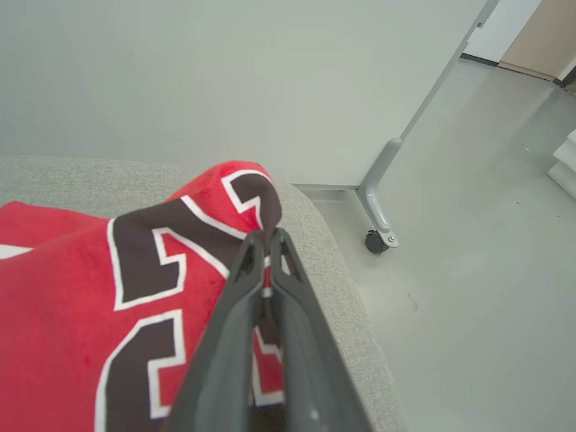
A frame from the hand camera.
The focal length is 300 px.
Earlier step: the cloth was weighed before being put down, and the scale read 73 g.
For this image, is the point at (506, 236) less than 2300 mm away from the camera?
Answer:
Yes
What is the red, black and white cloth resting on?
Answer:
A grey speckled surface
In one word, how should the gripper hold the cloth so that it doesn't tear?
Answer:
Gently
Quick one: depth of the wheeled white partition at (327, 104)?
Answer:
613 mm
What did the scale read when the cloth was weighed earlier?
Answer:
73 g
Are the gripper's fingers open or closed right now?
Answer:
The gripper's fingers look closed.
